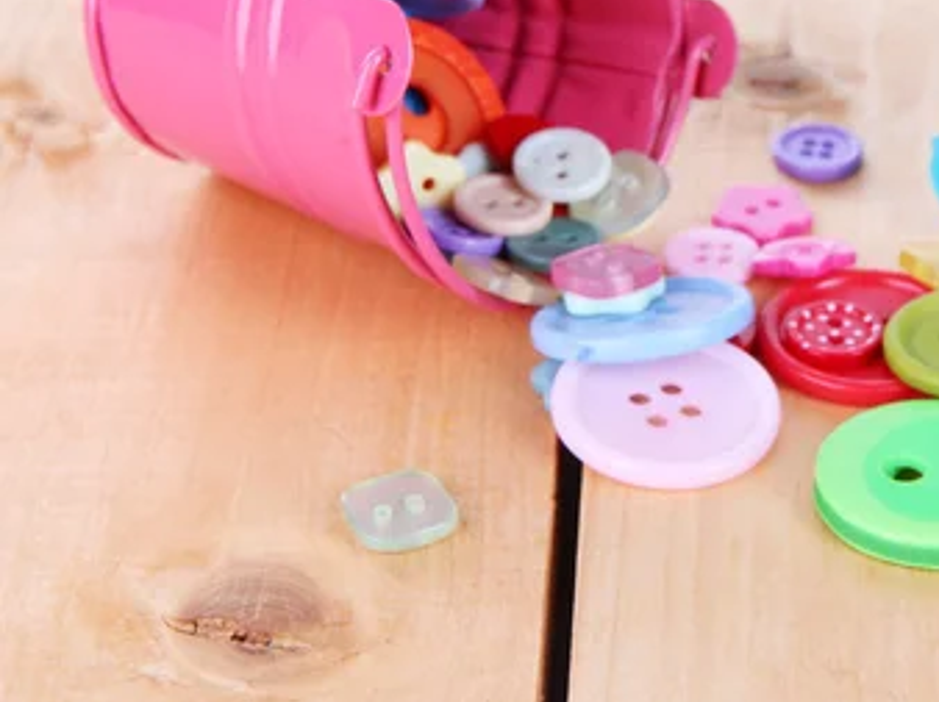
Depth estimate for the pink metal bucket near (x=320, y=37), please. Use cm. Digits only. 35.4
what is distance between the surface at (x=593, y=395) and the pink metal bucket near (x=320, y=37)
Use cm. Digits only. 4.9
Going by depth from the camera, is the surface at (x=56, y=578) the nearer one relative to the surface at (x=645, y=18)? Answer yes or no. yes
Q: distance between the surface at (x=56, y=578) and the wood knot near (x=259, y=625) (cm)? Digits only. 2.3
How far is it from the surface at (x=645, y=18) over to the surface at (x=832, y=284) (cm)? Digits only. 5.0
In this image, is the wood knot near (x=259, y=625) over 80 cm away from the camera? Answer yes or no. no
